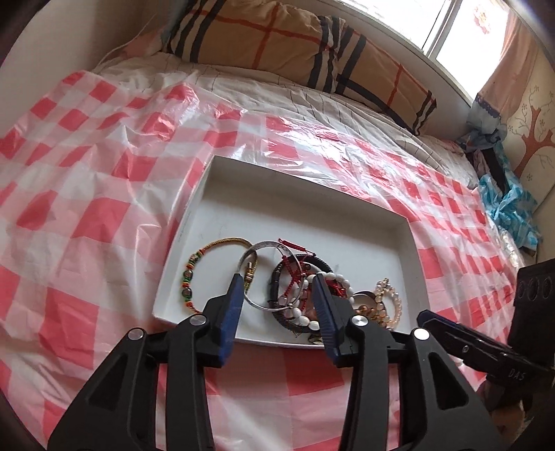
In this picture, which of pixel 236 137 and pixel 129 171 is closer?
pixel 129 171

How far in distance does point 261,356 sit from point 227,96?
0.539 m

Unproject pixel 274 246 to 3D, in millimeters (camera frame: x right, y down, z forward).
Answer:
(-2, 21, 218)

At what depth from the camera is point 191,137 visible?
0.316 metres

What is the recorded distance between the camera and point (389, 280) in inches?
9.77

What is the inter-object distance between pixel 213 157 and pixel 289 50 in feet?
2.023

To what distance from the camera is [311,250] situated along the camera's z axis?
23.7cm

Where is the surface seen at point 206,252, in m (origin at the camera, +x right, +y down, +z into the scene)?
(-0.067, 0.025, 0.196)

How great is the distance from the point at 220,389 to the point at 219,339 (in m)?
0.106

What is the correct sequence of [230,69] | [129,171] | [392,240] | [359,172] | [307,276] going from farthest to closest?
[230,69], [359,172], [392,240], [129,171], [307,276]

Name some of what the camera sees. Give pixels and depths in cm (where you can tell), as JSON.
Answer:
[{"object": "bed", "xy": [312, 101], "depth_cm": 57.2}, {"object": "plaid pillow", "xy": [277, 37]}, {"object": "window", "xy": [465, 31]}]

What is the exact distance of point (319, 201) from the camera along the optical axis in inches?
10.66

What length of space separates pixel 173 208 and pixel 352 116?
635 mm

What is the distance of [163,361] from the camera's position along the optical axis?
0.203 feet

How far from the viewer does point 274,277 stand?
195mm

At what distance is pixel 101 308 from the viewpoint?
0.387 feet

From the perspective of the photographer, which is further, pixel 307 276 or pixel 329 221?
pixel 329 221

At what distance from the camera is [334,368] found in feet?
0.529
